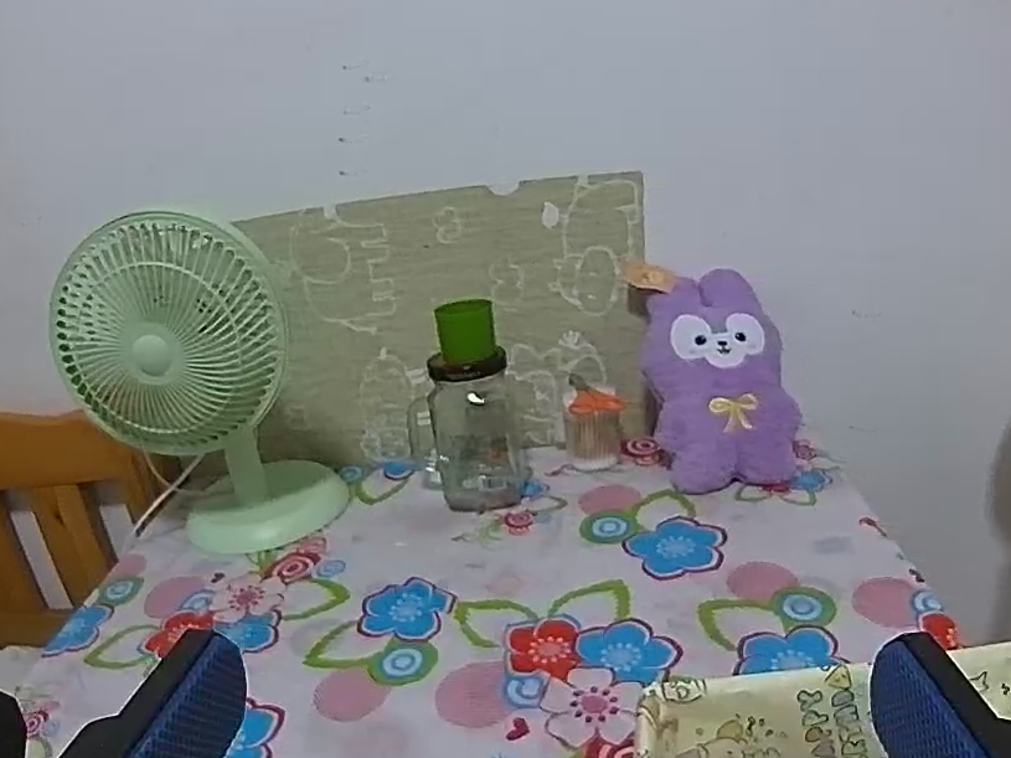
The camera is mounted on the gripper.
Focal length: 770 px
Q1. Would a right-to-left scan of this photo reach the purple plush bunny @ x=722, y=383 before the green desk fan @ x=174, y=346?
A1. Yes

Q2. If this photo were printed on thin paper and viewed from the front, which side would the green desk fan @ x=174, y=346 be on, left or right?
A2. Left

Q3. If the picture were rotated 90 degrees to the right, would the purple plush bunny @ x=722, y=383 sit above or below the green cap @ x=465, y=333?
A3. Below

